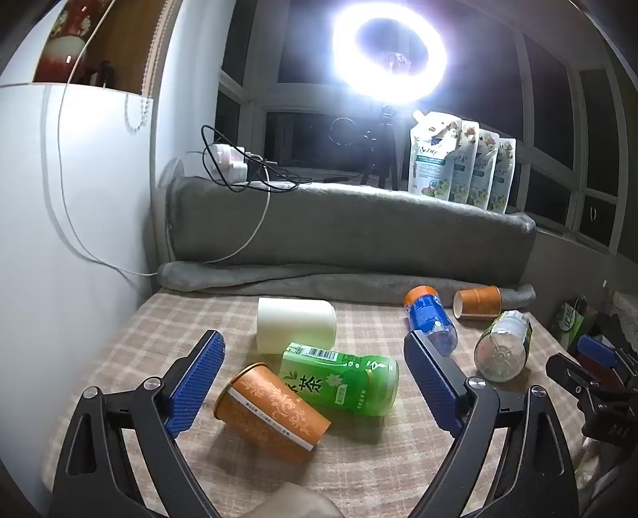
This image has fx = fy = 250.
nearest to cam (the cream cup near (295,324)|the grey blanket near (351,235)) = the cream cup
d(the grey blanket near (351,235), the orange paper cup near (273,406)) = 33.8cm
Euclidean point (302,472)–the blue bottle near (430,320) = 24.4cm
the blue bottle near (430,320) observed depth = 29.9cm
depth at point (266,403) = 17.0cm
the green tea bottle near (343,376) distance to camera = 21.7cm
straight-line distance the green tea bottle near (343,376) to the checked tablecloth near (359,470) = 9.8cm
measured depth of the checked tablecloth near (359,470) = 16.4cm
